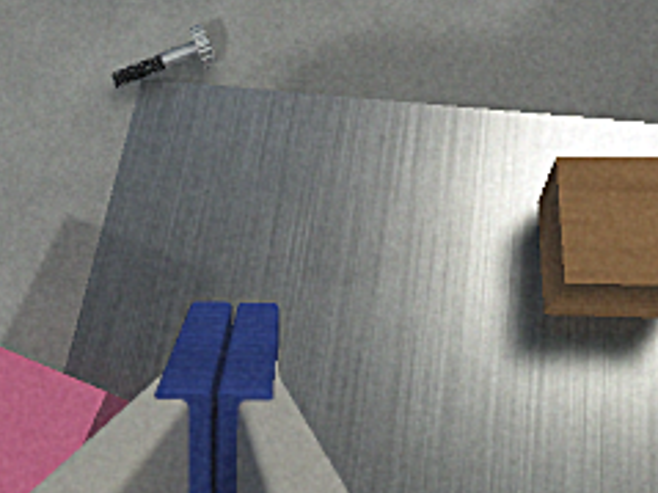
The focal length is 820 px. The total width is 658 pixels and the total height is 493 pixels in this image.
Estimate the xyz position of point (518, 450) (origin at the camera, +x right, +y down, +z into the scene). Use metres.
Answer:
(0.043, 0.045, 0.193)

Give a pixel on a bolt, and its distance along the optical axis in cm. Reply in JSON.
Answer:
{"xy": [169, 59], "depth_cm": 22.4}

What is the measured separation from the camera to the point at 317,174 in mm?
217

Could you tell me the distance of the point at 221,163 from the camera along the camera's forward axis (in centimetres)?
22.1

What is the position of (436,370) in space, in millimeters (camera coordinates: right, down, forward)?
(25, 29, 200)

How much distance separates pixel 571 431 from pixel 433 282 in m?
0.04

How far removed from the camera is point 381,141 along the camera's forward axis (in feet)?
0.72

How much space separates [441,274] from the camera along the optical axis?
0.677 ft

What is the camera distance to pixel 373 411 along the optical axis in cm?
19.8

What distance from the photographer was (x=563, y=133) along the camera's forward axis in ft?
0.70

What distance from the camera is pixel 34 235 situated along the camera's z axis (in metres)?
0.22

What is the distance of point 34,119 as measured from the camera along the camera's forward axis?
0.23 metres
